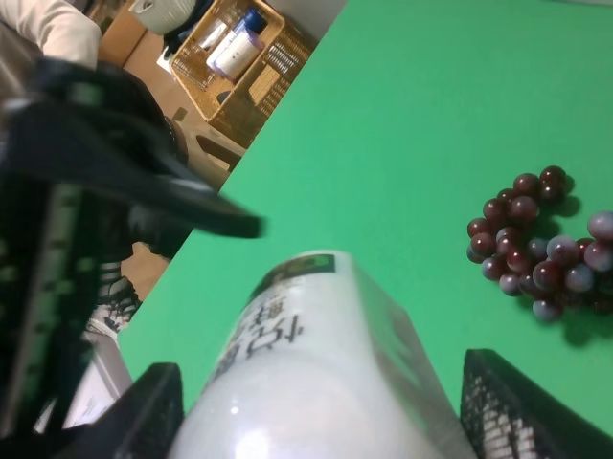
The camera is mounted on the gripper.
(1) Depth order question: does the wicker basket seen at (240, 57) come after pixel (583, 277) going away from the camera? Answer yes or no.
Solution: yes
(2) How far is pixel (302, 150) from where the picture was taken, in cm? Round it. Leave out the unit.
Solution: 73
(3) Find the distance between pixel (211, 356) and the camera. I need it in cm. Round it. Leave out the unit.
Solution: 67
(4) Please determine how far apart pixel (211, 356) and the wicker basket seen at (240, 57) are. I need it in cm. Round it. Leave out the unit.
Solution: 103
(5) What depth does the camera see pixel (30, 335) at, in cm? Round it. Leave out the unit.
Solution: 21
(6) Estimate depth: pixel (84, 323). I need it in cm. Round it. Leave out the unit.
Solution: 22
